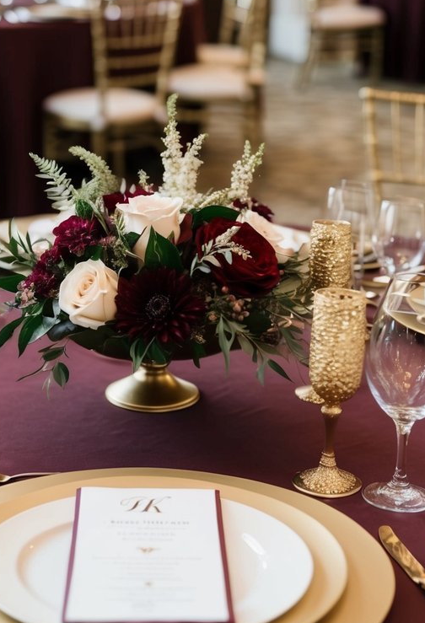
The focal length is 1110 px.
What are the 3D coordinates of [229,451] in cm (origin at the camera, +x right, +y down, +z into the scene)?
(2, 14, 115)

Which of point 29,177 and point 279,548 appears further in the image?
point 29,177

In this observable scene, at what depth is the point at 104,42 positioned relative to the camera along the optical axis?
4.44m

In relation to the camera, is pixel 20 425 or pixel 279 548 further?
pixel 20 425

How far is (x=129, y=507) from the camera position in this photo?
952 mm

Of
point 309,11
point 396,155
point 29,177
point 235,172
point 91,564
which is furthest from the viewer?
point 309,11

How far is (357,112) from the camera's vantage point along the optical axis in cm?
724

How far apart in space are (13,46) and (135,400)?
10.9 feet

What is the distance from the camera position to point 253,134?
556 cm

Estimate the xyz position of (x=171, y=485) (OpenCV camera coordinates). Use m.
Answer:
(-0.04, 0.16, 1.01)

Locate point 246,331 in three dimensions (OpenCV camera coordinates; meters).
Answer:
(0.03, 0.02, 1.11)

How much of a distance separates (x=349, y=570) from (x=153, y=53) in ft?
14.1

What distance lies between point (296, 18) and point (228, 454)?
28.3 ft

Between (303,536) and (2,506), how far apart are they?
0.85 feet

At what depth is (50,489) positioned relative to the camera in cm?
99

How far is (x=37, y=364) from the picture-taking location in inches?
53.9

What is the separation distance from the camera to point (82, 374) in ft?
4.43

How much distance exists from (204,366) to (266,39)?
8665mm

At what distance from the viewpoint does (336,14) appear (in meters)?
7.95

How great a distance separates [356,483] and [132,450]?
0.23 metres

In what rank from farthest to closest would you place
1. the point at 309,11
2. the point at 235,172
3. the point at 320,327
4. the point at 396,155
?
the point at 309,11 → the point at 396,155 → the point at 235,172 → the point at 320,327

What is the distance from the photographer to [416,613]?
88cm
